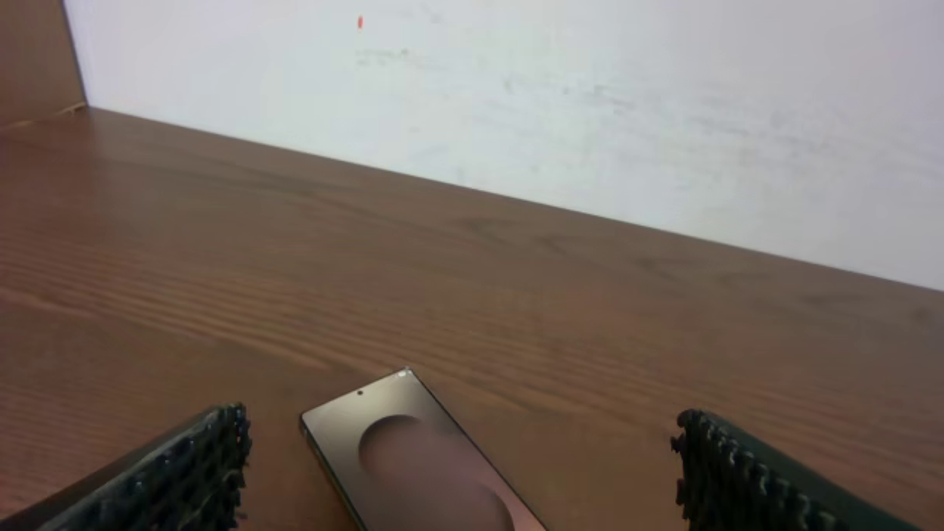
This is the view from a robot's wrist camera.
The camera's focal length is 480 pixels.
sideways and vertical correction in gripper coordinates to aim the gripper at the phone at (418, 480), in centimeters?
Aligning the claw with the phone at (418, 480) in the gripper's frame takes 3 centimeters to the left and 14 centimeters down.
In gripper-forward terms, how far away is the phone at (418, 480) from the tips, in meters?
Roughly 0.11 meters ahead of the tips.
